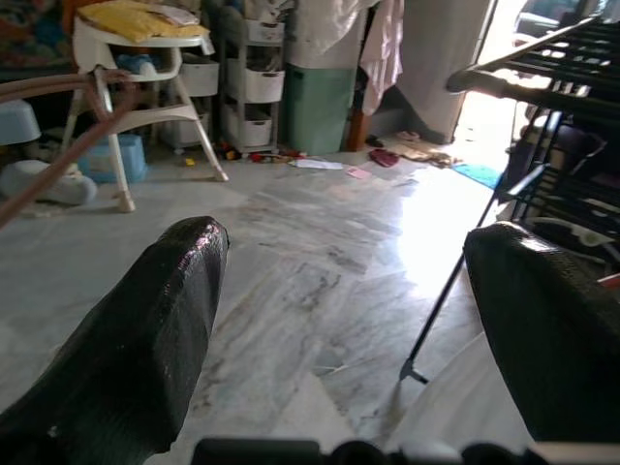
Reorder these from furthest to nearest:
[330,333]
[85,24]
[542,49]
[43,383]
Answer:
[85,24] → [330,333] → [542,49] → [43,383]

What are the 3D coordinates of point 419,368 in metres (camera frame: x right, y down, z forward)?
(0.317, 0.398, 1.133)

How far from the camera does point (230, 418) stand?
36.83 inches

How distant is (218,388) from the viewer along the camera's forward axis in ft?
3.266

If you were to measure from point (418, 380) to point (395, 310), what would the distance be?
0.973ft

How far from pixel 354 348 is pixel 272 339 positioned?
0.240 meters

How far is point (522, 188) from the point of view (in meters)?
0.985

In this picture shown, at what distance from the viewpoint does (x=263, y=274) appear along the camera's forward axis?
1395 millimetres

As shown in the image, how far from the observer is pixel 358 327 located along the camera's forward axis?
1236mm

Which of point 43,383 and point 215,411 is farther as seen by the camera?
point 215,411

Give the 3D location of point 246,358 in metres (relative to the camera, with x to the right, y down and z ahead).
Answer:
(-0.170, 0.353, 1.083)

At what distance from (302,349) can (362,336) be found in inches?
7.67

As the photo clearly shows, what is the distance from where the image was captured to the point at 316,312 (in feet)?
4.170

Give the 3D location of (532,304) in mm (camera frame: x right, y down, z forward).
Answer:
(41, 14, 72)

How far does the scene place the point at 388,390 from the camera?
3.460 ft

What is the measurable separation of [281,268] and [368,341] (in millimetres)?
416

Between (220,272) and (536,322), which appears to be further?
(220,272)

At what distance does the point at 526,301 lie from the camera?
0.073 metres

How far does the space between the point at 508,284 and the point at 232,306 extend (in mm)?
1220

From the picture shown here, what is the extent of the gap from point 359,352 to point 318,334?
133 mm

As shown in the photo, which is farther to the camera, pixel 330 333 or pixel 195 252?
pixel 330 333

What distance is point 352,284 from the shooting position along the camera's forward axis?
1.414m

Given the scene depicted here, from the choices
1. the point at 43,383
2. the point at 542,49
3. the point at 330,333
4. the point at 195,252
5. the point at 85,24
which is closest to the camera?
the point at 43,383
